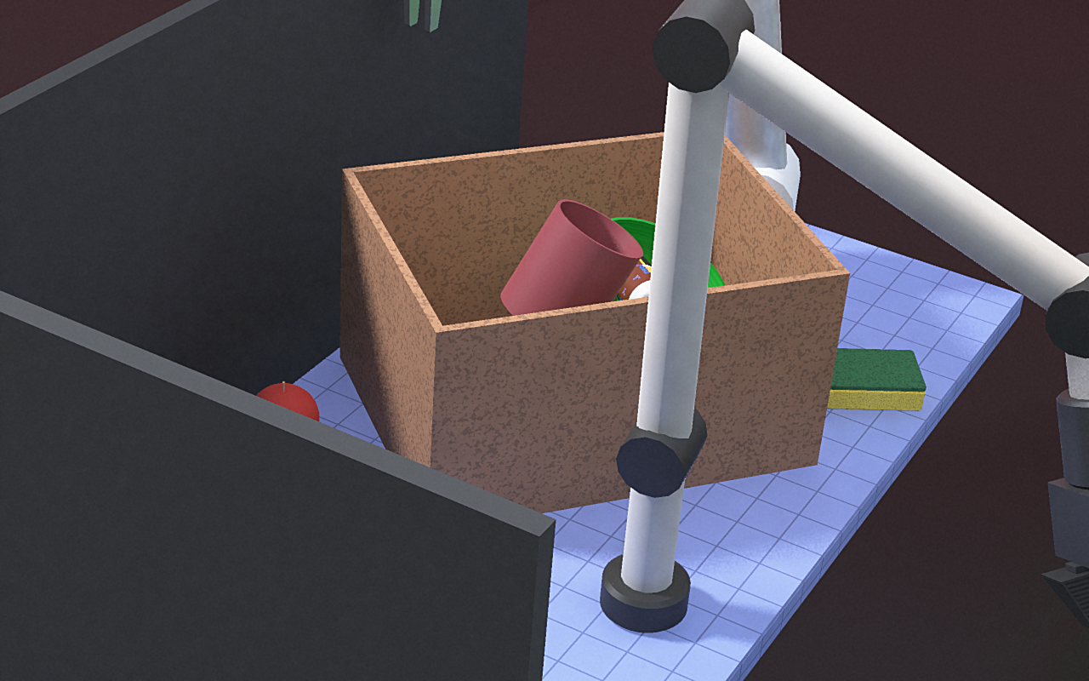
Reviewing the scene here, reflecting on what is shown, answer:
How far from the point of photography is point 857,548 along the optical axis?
2.964 meters

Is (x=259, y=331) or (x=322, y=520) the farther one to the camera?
(x=259, y=331)

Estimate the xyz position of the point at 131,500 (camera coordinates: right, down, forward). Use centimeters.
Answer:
(-28.4, 11.0, 141.1)

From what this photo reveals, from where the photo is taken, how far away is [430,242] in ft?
6.786

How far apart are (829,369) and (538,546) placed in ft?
2.545

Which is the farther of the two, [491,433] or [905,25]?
[905,25]

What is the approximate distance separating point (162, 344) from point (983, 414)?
1.643 meters

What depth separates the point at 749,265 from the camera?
2.076 meters

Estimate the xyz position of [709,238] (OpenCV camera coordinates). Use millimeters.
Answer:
(128, -79, 1599)

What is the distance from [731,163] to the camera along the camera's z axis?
208.4 cm

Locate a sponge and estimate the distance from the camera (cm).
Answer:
(876,380), 209.0 cm

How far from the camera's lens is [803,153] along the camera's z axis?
3982 millimetres

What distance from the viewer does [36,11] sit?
429.4 centimetres

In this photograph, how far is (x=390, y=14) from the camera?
87.12 inches

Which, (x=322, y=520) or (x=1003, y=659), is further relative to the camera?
(x=1003, y=659)

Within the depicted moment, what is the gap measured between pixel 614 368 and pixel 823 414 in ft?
0.799

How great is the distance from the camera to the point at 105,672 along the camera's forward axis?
1520 mm

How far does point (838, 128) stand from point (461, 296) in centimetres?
67.9
